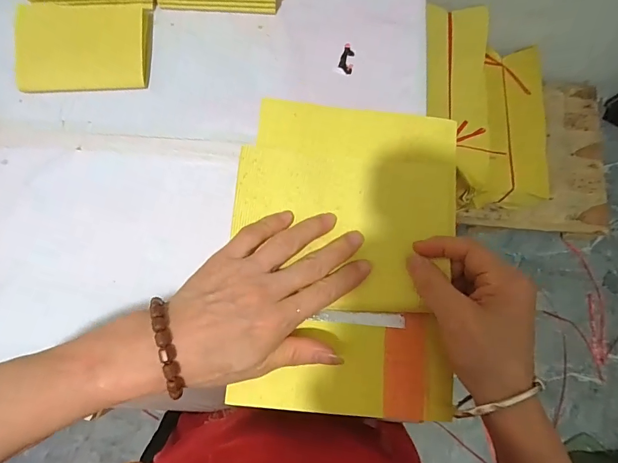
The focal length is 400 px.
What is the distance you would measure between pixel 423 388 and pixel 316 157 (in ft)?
0.601

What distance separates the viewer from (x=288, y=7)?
556 mm

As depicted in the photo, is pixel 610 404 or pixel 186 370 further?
pixel 610 404

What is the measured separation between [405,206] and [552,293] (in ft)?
4.560

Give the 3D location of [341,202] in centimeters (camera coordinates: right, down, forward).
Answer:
(2.5, -2.1, 29.7)

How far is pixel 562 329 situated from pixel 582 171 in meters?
0.560

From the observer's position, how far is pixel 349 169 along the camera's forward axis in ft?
0.987

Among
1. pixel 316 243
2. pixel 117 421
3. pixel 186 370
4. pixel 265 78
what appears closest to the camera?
pixel 186 370

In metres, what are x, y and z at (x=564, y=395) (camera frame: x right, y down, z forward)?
(0.858, 0.552, 1.331)

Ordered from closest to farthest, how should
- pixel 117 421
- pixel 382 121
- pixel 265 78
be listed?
pixel 382 121 < pixel 265 78 < pixel 117 421

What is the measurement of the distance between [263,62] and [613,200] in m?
1.580

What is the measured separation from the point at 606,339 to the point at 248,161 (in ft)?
5.138

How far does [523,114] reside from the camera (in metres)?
1.219

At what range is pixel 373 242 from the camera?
29.1cm

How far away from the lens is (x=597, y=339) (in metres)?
1.354

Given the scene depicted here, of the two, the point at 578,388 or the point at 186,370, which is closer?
the point at 186,370

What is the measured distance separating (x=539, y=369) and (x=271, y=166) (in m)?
1.429

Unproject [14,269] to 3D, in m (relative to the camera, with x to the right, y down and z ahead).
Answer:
(-0.360, 0.046, 0.484)

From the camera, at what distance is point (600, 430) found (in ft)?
4.250

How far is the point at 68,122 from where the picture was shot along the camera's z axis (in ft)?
1.685

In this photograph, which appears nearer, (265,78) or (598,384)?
(265,78)

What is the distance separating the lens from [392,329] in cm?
28.4

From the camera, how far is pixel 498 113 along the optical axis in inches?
48.39
